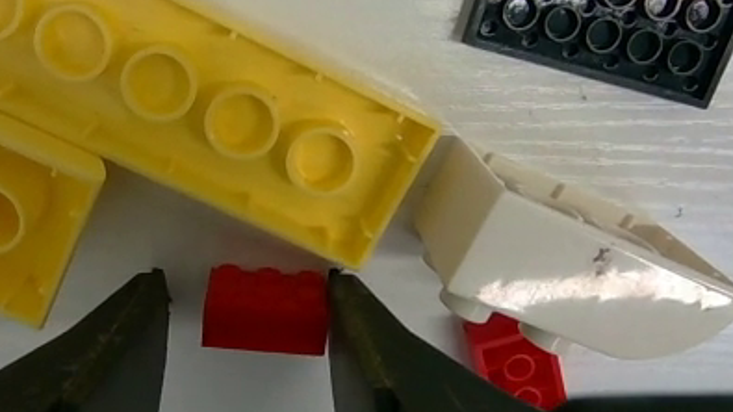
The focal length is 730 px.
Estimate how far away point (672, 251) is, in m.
0.134
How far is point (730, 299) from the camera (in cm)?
11.7
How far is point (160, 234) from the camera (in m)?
0.147
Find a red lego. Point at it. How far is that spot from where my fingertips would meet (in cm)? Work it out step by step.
Where the fingertips would meet: at (245, 290), depth ≈ 14.9 cm
Red lego: at (268, 310), depth ≈ 13.8 cm
Forward = object depth - fingertip depth = 13.8 - 14.9 = -1.1 cm
Right of the fingertips ≈ 0.5 cm
Down from the fingertips ≈ 0.3 cm
Total distance = sqrt(forward^2 + right^2 + down^2) = sqrt((-1.1)^2 + 0.5^2 + 0.3^2) = 1.2 cm
